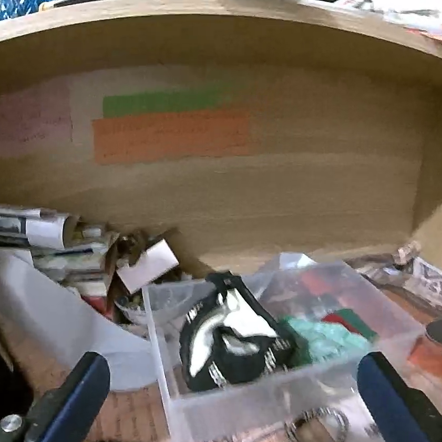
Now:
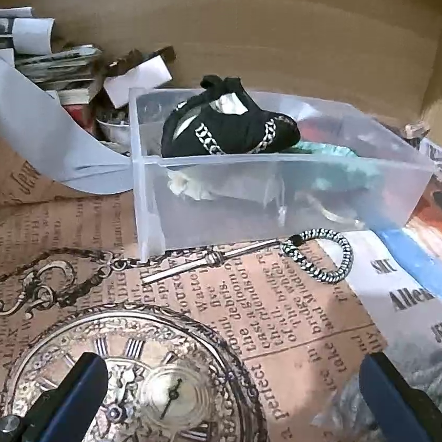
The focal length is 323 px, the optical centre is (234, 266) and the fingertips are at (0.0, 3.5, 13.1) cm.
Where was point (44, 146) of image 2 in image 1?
[73, 341]
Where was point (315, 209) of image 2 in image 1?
[315, 385]
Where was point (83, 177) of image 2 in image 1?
[112, 366]
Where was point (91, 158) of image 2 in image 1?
[115, 347]
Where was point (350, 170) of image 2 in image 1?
[343, 357]
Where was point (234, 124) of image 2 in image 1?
[240, 363]
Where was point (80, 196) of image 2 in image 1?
[113, 391]
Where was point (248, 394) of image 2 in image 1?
out of view
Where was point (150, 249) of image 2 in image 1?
out of view
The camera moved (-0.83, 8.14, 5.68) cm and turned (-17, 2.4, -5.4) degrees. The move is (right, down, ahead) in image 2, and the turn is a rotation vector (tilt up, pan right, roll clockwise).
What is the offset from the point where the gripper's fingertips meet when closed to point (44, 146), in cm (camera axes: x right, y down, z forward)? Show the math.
Same point in image 1: (73, 341)
Lens distortion: too large to triangulate
Depth ≈ 24.4 cm
Right of the camera ≈ -17.4 cm
Down from the camera ≈ -11.0 cm
Offset = (right, down, depth) - fingertips = (-17.4, -11.0, 24.4) - (0.0, 3.5, 13.1) = (-17.4, -14.5, 11.3) cm
Is that point where the fingertips would close? no
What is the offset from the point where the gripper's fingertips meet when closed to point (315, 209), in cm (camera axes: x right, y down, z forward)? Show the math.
Same point in image 1: (315, 385)
Lens distortion: too large to triangulate
Depth ≈ 23.0 cm
Right of the camera ≈ 6.0 cm
Down from the camera ≈ -4.2 cm
Offset = (right, down, depth) - fingertips = (6.0, -4.2, 23.0) - (0.0, 3.5, 13.1) = (6.0, -7.7, 9.9) cm
Is that point where the fingertips would close? no
